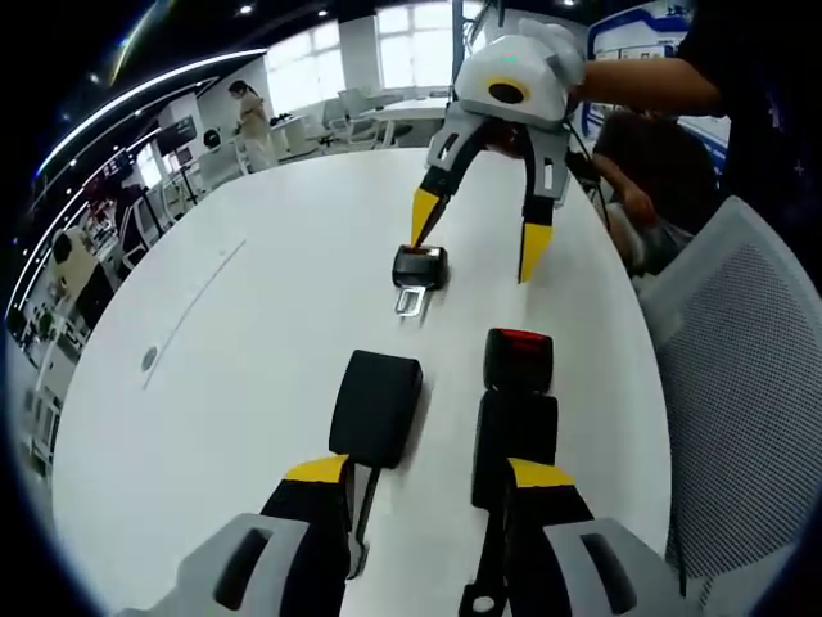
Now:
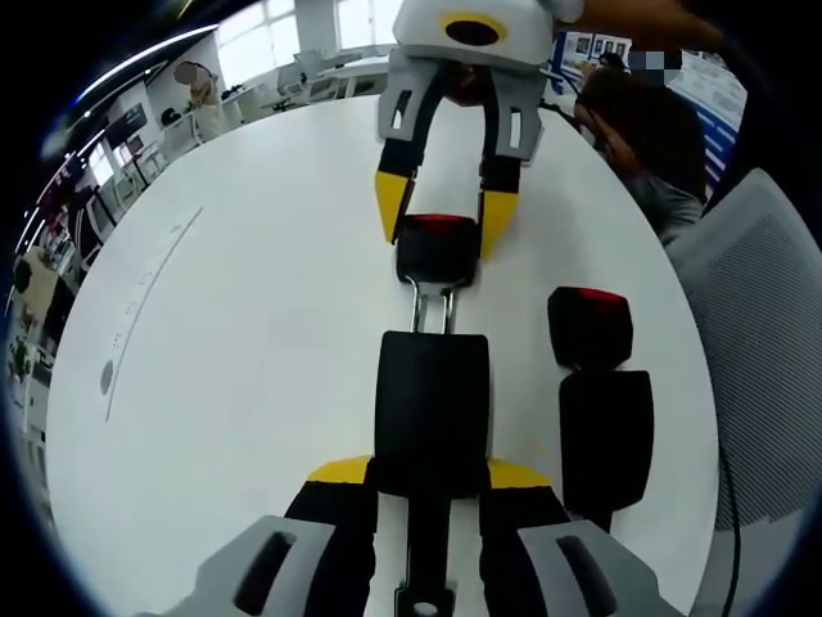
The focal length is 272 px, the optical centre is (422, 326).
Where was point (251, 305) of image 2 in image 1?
[278, 317]
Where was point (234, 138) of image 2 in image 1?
[280, 173]
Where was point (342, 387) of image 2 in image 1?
[327, 379]
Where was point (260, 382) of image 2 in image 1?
[275, 369]
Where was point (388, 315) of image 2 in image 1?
[368, 337]
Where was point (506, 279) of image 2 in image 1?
[461, 319]
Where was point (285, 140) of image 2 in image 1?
[324, 185]
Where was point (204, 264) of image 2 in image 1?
[248, 281]
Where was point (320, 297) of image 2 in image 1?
[326, 319]
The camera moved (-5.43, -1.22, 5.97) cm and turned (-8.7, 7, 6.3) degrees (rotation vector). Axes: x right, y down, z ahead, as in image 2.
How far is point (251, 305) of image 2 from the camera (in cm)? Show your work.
Match in image 1: (278, 317)
Lens distortion: too large to triangulate
Depth by eye ≈ 17.0 cm
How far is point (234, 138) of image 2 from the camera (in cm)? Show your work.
Match in image 1: (280, 173)
Lens distortion: too large to triangulate
Depth by eye ≈ 39.2 cm
